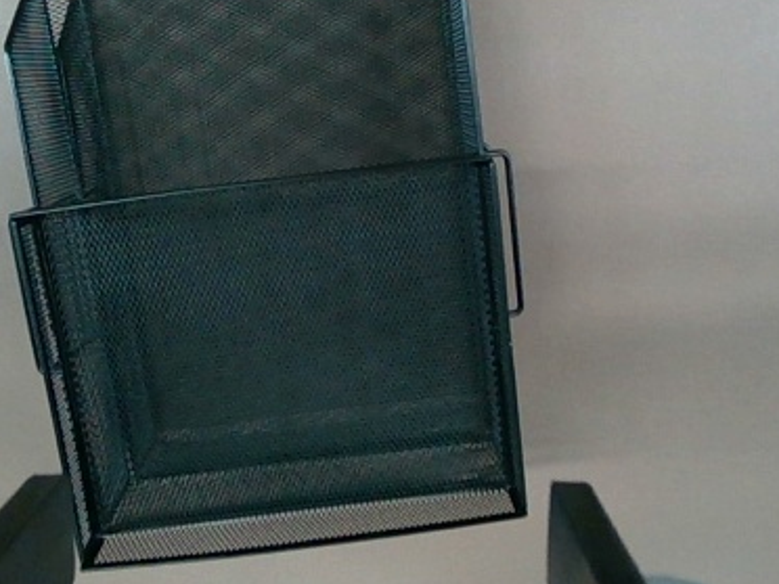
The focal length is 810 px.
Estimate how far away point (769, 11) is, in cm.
54.9
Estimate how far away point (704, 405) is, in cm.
59.1
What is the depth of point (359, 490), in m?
0.479
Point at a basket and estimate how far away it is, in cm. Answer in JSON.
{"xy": [262, 243], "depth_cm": 56.3}
